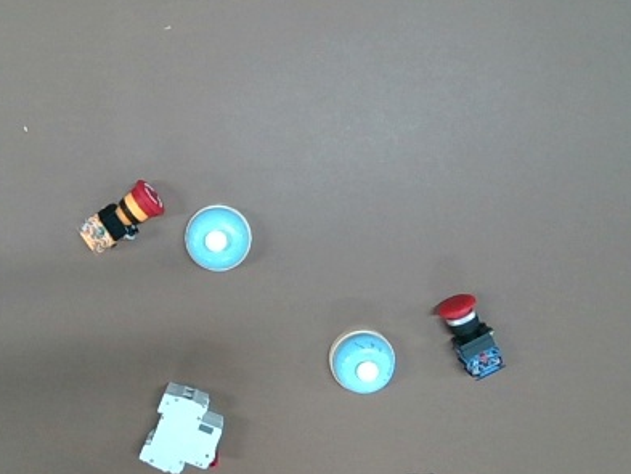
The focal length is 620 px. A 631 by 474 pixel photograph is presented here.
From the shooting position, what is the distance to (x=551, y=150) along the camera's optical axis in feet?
2.049

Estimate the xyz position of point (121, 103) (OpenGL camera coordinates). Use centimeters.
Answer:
(-18.6, 12.7, -58.6)

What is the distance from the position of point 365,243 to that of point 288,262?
0.078 m

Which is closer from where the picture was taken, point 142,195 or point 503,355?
point 142,195

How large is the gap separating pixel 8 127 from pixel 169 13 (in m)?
0.189

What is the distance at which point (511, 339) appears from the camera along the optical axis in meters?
0.639

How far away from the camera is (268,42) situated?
0.592m

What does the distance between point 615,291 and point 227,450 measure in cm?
42.4

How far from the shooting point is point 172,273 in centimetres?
60.5

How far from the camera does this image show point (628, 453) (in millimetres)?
661

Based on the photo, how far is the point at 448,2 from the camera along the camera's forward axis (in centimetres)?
60.3

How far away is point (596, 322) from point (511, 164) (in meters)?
0.183

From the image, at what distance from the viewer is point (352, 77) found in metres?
0.602

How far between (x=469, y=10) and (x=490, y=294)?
27.4 cm

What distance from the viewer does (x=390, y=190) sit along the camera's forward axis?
24.24 inches

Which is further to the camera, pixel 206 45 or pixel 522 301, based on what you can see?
pixel 522 301

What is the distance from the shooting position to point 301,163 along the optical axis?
23.86 inches

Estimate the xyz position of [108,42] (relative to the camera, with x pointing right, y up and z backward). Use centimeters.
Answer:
(-19.6, 18.4, -57.9)

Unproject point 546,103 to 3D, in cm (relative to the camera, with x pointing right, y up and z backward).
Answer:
(22.0, 12.7, -62.0)

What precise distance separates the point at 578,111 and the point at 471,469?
37.4 centimetres

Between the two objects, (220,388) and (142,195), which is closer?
(142,195)

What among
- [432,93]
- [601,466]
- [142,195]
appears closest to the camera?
[142,195]

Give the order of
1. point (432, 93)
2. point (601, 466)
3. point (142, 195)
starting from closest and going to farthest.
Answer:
point (142, 195) < point (432, 93) < point (601, 466)
